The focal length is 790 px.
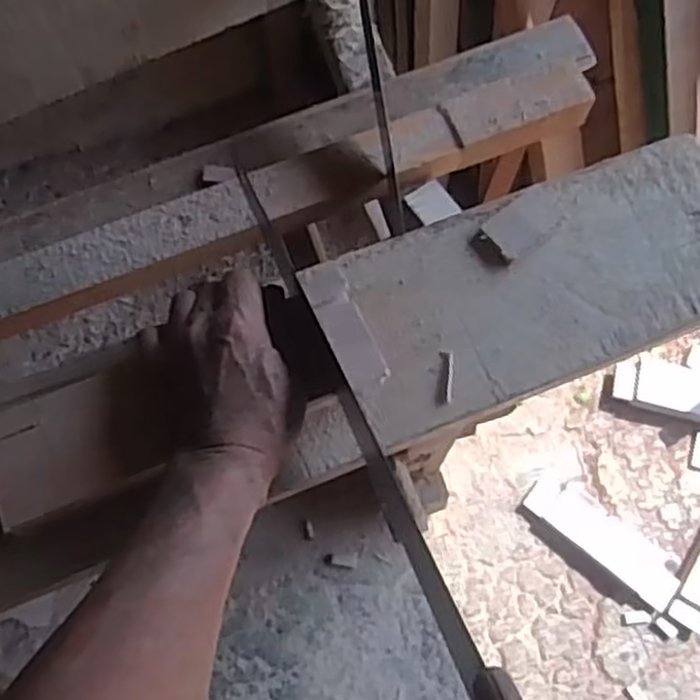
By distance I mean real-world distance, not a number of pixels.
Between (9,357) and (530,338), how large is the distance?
893 millimetres

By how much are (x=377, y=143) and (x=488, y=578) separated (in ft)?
2.403

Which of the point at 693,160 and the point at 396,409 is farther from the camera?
the point at 693,160

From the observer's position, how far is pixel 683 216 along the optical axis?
0.561 m

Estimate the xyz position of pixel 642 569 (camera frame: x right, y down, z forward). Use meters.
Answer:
(0.435, 0.327, 1.150)

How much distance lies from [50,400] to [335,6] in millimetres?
457

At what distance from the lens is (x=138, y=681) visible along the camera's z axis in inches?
12.12

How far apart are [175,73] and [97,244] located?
2.231 ft

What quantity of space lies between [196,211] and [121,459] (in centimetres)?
24.7

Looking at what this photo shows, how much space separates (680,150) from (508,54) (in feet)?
0.697

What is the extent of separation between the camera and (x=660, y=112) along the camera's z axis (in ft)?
3.483

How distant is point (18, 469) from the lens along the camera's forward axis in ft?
1.577

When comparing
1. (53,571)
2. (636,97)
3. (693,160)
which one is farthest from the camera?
(636,97)

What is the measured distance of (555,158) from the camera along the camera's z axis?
1.136 m

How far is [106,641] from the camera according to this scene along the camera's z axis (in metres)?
0.317

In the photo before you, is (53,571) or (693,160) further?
(693,160)

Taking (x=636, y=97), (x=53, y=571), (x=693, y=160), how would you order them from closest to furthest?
(x=53, y=571) → (x=693, y=160) → (x=636, y=97)

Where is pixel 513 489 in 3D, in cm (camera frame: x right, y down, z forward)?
(25.0, 21.5, 119.4)

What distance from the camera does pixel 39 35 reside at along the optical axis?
660 mm

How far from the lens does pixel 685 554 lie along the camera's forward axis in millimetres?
1163

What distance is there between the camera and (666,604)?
1128 mm

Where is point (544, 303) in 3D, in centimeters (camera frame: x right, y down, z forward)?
(13.5, -3.2, 54.5)
